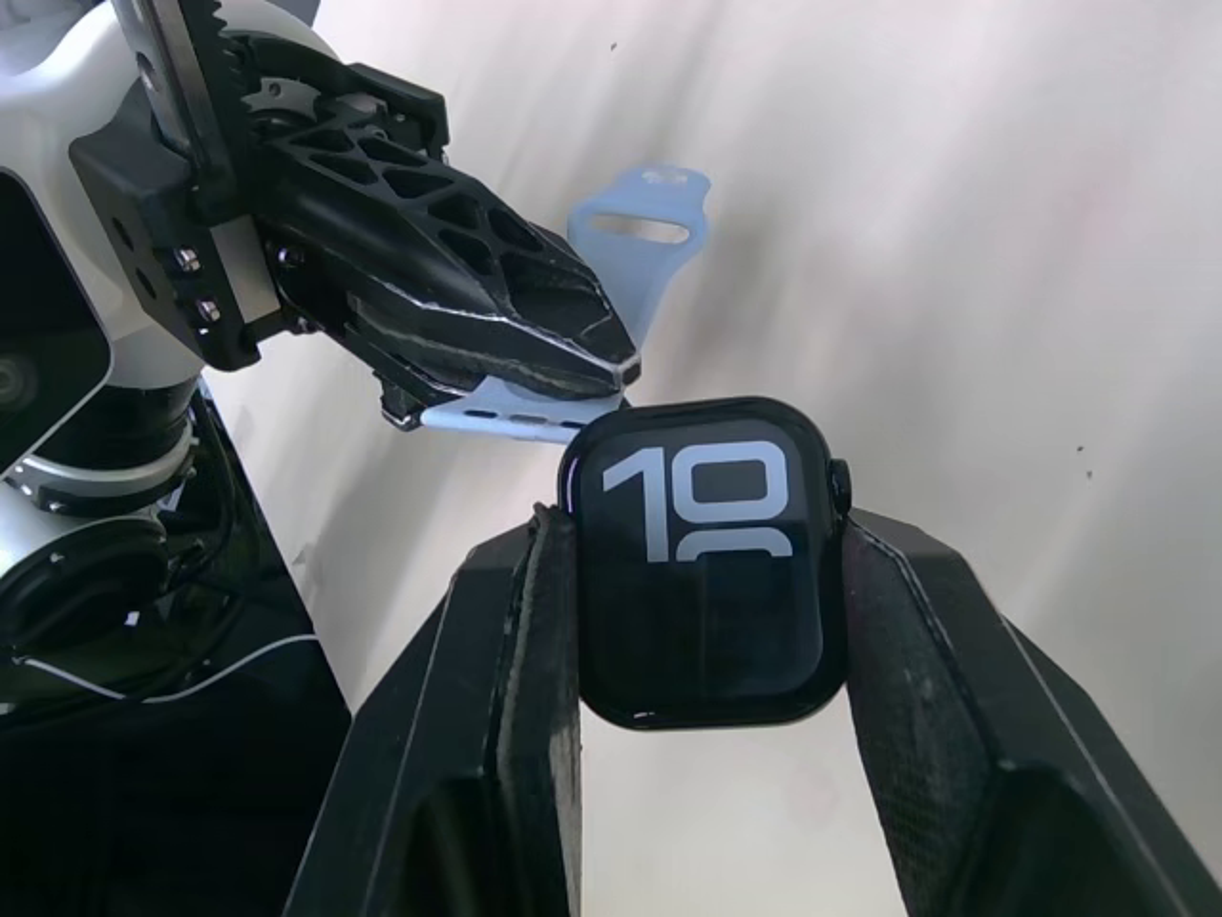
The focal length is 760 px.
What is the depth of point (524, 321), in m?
0.107
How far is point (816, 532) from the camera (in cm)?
9.1
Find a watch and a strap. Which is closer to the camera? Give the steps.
Watch: pixel (707, 566), depth ≈ 9.2 cm
Strap: pixel (640, 220), depth ≈ 15.8 cm
Compare the depths: 9.2 < 15.8
Closer to the camera: watch
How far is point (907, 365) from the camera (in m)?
0.154
